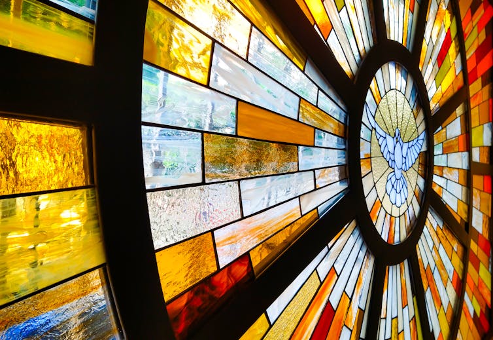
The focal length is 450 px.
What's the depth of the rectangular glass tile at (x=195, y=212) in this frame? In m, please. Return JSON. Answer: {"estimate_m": 0.724}
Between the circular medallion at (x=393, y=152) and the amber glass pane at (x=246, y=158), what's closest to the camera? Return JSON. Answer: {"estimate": "amber glass pane"}
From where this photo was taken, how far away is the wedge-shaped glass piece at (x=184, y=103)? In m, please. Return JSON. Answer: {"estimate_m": 0.704}
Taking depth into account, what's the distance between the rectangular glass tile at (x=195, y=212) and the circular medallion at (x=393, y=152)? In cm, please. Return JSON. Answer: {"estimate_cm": 76.7}
